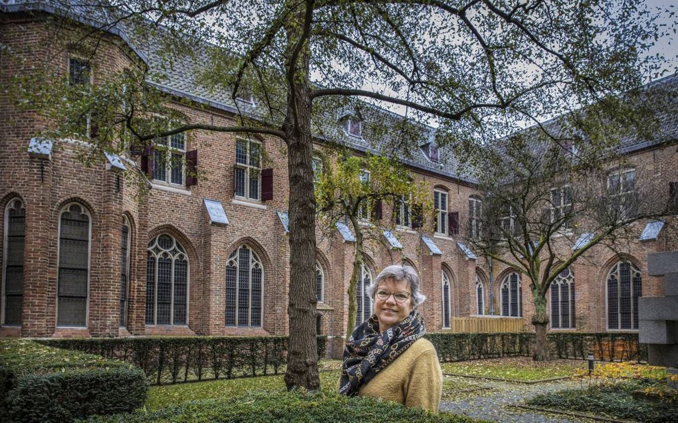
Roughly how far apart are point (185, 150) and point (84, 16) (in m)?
11.1

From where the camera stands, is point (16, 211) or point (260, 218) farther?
point (260, 218)

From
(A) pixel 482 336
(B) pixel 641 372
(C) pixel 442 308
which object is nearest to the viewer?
(B) pixel 641 372

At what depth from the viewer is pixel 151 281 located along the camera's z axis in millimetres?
18172

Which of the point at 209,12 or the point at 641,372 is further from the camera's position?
the point at 641,372

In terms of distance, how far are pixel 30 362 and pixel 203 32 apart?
504cm

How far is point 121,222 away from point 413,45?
31.3 feet

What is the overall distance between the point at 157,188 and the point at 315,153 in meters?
8.90

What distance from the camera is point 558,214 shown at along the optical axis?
20016mm

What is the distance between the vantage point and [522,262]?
20781 millimetres

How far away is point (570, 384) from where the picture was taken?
47.1 feet

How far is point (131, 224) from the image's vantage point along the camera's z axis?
54.9 ft

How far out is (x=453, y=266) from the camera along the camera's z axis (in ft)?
95.2

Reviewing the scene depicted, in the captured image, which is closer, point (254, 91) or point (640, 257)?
point (254, 91)

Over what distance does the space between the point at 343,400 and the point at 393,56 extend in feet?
24.5

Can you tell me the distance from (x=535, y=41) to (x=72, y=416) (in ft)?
24.8

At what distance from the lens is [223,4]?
8719 mm

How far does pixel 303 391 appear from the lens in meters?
3.31

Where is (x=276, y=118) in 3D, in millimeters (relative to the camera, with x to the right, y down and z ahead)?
(-1181, -1768, 11336)

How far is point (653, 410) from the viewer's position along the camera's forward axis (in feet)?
29.9

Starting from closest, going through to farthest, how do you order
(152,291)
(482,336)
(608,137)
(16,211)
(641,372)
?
(608,137) → (641,372) → (16,211) → (152,291) → (482,336)

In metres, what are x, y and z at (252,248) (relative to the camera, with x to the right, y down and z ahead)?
(-3.03, 1.28, 20.84)

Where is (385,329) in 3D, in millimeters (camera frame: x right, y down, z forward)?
(251, 639, 3238)
